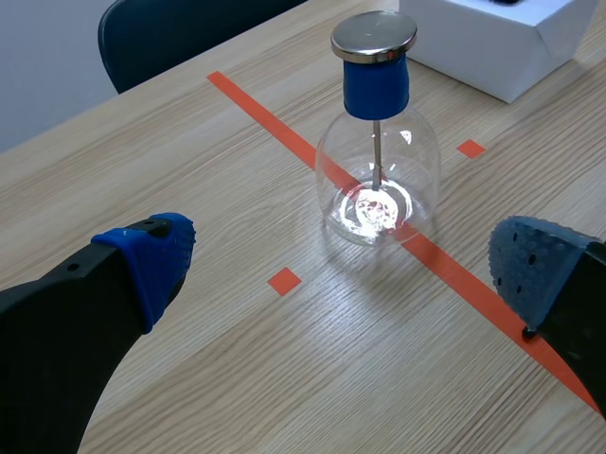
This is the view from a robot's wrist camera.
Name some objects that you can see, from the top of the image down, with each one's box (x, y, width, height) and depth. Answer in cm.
white box: [400, 0, 197, 102], 34.7 cm
dark chair: [98, 0, 208, 93], 50.3 cm
clear glass jar: [316, 107, 124, 139], 25.2 cm

